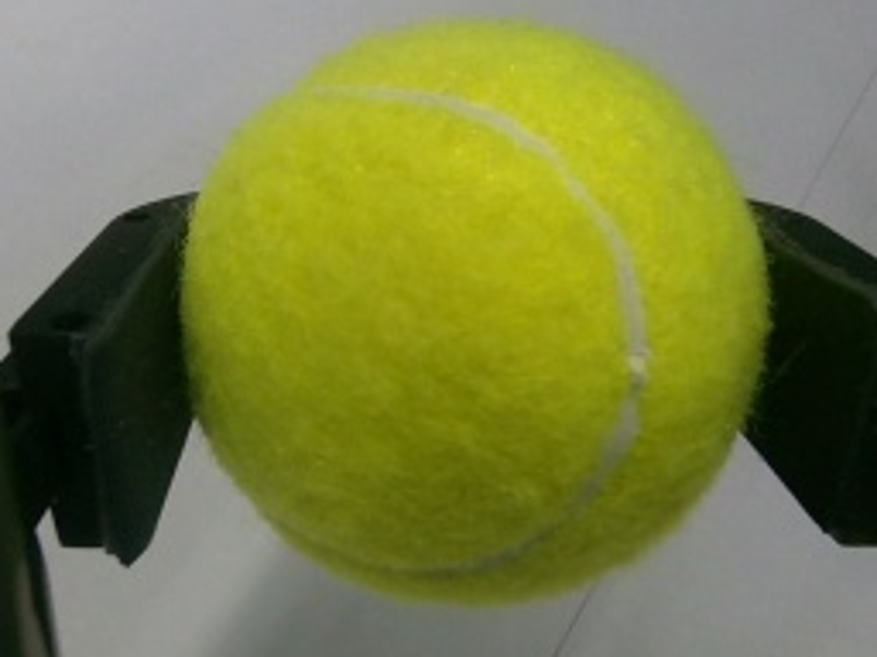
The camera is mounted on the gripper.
A gripper closing on the yellow-green tennis ball needs an opening of about 6.8 cm.
